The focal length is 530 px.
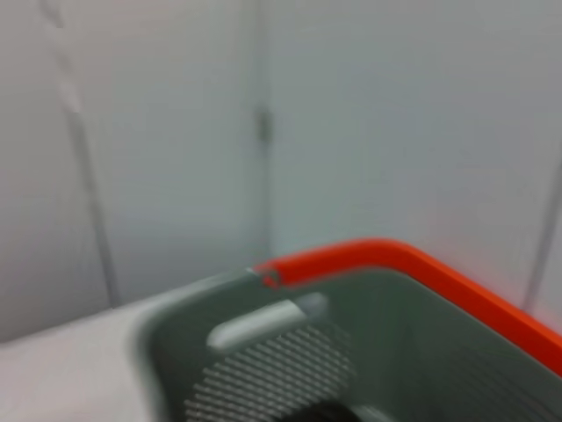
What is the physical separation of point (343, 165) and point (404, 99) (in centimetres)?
12.9

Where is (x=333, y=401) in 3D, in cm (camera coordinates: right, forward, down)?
(4.2, 48.6, 17.0)

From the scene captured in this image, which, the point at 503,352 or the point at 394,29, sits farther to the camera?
the point at 394,29

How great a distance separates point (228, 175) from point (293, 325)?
0.36 meters

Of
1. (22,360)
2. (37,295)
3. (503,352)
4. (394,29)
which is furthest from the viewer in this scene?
(37,295)

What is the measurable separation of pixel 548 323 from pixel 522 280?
3.7 centimetres

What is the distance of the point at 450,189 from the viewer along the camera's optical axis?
463 mm

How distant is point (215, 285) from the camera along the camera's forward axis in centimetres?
40.5

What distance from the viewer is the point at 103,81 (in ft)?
2.15

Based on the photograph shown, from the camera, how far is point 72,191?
2.295 ft

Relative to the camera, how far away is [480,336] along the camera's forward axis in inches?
16.48

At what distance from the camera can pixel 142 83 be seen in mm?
673

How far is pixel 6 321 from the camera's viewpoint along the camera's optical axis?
731 mm

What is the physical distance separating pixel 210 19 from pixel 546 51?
0.43 metres

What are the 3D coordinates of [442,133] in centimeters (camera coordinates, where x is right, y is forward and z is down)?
(13.2, 45.5, -6.9)

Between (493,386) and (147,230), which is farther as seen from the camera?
(147,230)

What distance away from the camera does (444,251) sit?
0.48m

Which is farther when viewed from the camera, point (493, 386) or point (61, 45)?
point (61, 45)

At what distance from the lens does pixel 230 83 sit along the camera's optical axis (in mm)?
712

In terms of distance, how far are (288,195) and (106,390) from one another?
0.33 metres

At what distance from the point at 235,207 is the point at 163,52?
0.25 m

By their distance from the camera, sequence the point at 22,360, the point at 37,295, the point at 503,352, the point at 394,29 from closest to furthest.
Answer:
1. the point at 503,352
2. the point at 394,29
3. the point at 22,360
4. the point at 37,295

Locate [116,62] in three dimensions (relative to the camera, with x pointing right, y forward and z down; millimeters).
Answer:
(-206, 650, -183)
